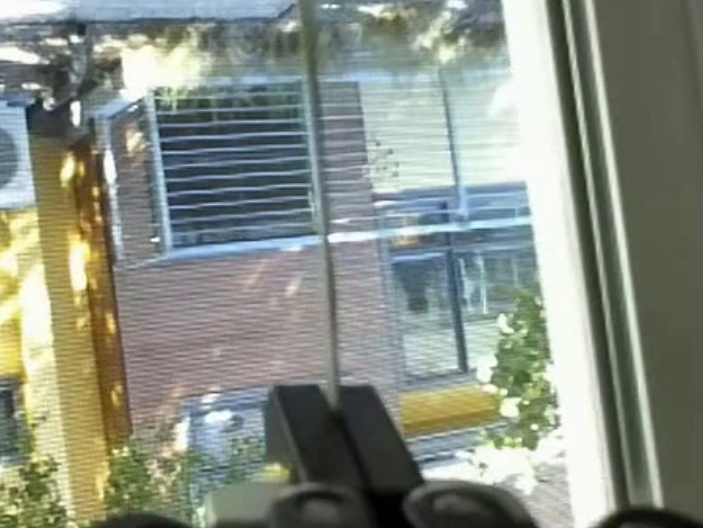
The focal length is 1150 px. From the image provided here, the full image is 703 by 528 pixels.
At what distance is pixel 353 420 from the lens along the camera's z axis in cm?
15.8

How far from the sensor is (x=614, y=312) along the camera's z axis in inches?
14.24

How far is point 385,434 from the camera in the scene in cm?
15.5

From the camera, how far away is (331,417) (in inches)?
6.15

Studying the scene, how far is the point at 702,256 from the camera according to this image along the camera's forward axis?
0.36 m

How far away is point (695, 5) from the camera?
371 mm

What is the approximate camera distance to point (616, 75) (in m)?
0.36

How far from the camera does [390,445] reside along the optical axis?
5.96 inches

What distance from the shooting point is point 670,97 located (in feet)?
1.20
